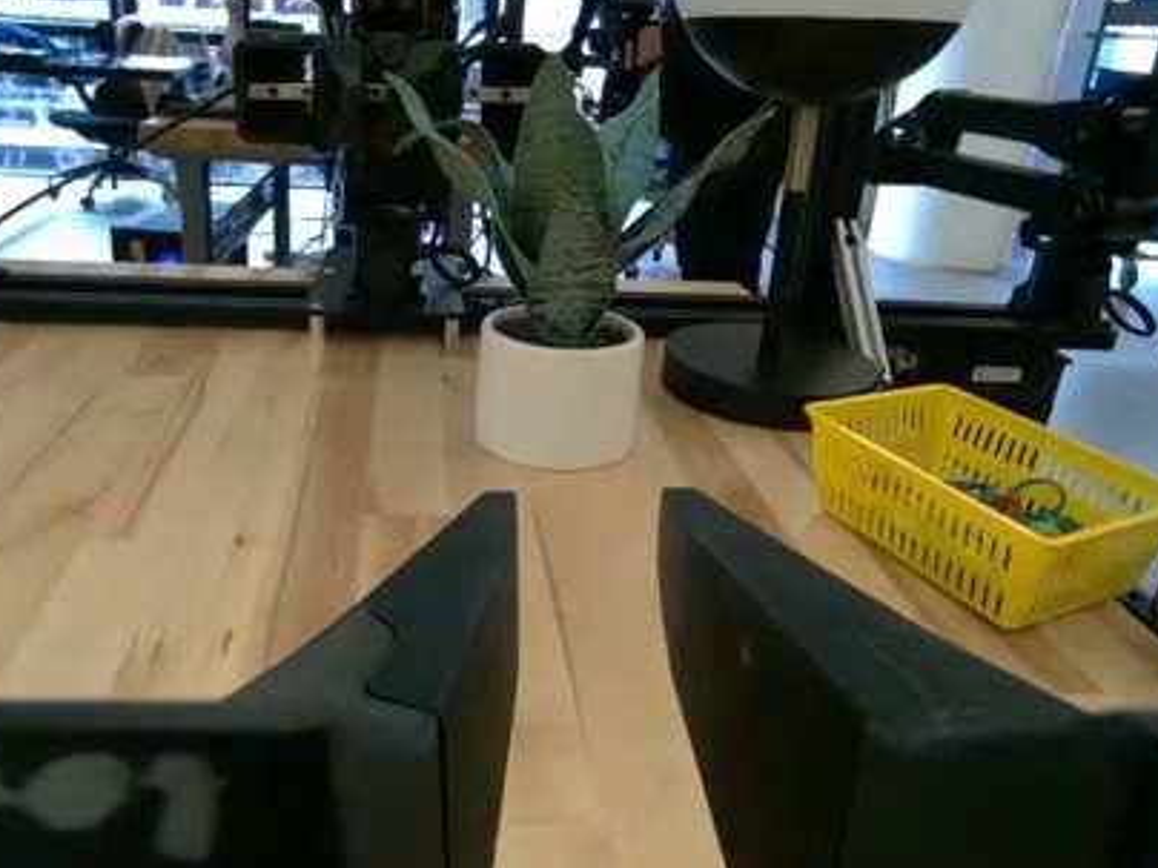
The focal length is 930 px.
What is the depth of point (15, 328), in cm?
70.8
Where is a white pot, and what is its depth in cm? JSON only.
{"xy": [554, 393], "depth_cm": 53.8}
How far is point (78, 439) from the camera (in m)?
0.541
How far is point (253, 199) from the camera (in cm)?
281.9
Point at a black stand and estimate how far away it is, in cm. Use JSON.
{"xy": [746, 370], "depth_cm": 65.3}
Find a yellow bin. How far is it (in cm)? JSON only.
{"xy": [918, 436], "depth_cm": 54.4}
